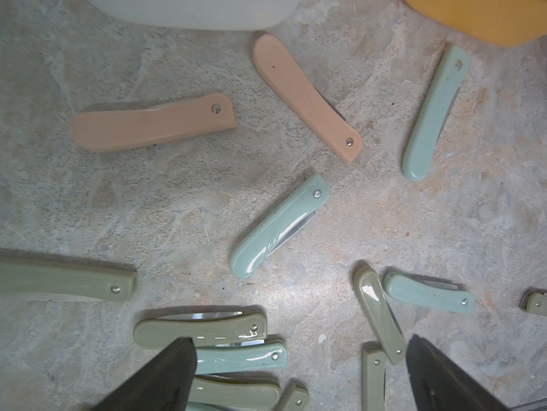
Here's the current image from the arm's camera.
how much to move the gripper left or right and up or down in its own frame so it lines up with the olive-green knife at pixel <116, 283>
left by 12.9 centimeters, then down by 2.3 centimeters
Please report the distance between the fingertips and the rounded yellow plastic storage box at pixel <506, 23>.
22.6 centimeters
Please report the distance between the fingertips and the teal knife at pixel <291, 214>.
9.4 centimeters
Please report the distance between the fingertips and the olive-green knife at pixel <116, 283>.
14.4 centimeters
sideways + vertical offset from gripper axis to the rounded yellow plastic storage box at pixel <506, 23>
right by 13.6 centimeters, then up by 12.5 centimeters
